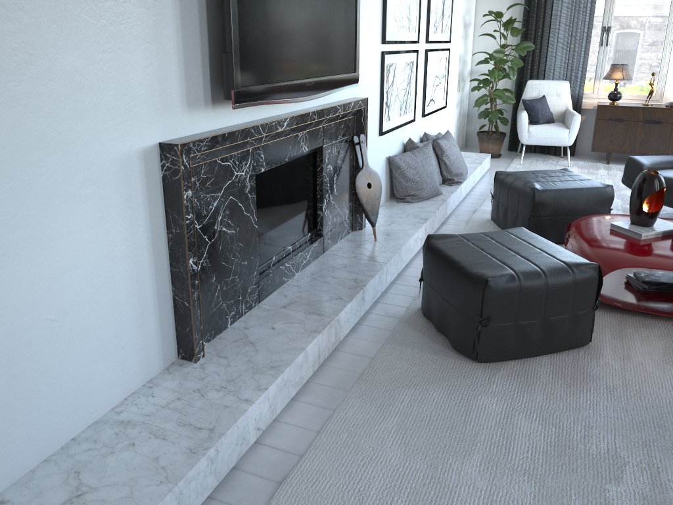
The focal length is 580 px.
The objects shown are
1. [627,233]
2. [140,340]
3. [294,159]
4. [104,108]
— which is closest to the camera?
[104,108]

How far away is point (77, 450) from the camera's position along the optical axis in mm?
1594

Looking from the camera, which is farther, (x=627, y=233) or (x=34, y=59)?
(x=627, y=233)

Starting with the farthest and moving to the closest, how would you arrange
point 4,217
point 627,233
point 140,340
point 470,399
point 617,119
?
point 617,119 → point 627,233 → point 470,399 → point 140,340 → point 4,217

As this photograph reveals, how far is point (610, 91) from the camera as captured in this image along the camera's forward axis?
6298 mm

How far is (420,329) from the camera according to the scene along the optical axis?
2.59m

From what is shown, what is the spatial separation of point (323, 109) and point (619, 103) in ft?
14.9

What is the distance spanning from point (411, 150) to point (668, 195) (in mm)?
1742

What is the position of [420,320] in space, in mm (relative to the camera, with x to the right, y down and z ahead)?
(384, 419, 2669)

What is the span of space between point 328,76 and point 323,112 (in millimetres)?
175

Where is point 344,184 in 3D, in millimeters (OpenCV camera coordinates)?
(42, -246, 3213)

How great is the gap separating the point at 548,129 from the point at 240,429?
5066mm

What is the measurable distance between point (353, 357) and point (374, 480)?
2.30 ft

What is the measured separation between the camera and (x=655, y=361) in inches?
91.8

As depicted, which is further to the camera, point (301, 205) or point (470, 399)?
point (301, 205)

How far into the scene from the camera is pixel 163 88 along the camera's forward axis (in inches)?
71.2

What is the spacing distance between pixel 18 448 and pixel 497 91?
5470 mm

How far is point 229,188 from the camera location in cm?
216

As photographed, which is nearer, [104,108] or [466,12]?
[104,108]

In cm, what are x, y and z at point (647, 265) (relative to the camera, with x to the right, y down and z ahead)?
(139, 17, 261)

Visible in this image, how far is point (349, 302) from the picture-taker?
8.22 ft

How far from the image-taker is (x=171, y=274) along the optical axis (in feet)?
6.42

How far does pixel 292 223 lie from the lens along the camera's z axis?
2.79 m
